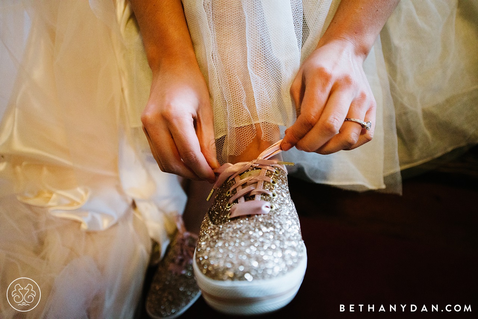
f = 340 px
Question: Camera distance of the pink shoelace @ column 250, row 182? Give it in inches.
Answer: 13.4

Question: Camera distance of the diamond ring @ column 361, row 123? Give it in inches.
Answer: 12.5

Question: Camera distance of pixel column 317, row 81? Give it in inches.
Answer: 12.2

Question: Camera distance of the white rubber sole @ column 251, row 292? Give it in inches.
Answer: 10.6

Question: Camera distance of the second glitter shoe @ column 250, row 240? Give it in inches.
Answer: 11.4

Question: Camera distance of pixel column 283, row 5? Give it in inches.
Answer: 12.9

